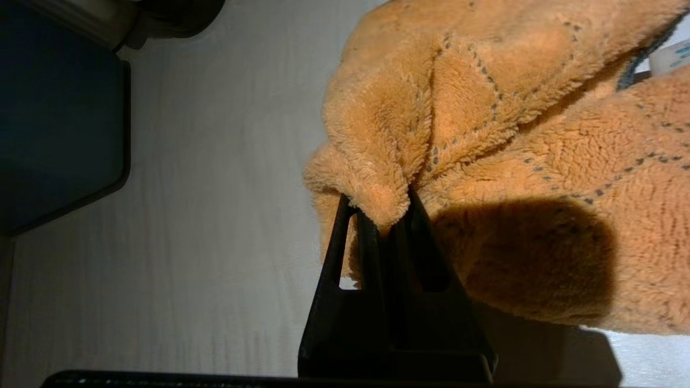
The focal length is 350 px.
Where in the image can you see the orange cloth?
(485,162)

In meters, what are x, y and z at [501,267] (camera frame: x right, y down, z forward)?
(0.055, 0.025, 0.125)

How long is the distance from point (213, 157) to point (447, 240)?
168 millimetres

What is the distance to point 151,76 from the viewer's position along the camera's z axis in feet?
0.916

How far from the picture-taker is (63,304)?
10.76 inches

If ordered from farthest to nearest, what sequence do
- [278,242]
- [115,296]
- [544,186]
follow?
[115,296], [278,242], [544,186]

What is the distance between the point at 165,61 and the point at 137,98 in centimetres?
3.9

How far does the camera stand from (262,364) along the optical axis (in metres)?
0.187

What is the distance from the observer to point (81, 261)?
0.895 feet

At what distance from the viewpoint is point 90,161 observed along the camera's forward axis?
0.782 feet

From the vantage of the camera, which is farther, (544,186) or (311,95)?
(311,95)

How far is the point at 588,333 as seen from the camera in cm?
13.0

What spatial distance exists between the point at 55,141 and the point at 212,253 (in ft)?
0.406

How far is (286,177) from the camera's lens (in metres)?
0.202

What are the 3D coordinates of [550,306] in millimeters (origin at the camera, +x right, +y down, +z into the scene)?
(69, 37, 118)

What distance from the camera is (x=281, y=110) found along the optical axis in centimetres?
21.4

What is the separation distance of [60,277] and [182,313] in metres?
0.145

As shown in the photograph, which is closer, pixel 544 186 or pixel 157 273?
pixel 544 186
